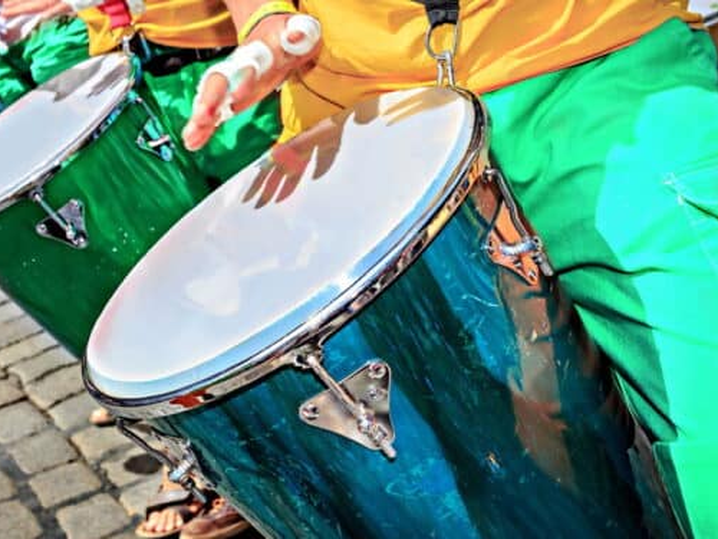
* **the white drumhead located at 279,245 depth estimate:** 136 cm
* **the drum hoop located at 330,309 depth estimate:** 123 cm
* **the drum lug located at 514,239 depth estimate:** 132 cm
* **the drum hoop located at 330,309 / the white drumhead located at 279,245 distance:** 14 cm
